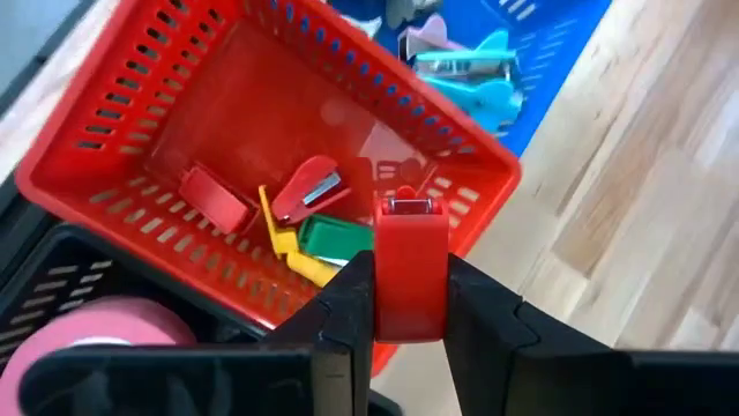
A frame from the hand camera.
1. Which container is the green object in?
The green object is in the red basket.
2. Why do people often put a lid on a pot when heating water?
A lid keeps heat in, so the water boils sooner.
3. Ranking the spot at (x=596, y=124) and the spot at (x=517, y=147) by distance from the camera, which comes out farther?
spot at (x=596, y=124)
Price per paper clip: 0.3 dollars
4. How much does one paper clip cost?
0.3 dollars
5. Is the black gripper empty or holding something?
Holding something
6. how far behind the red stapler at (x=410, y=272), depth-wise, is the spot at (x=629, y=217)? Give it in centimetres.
16.8
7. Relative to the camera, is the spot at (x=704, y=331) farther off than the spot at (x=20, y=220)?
yes
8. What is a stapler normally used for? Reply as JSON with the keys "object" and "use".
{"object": "stapler", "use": "fastening sheets of paper together"}
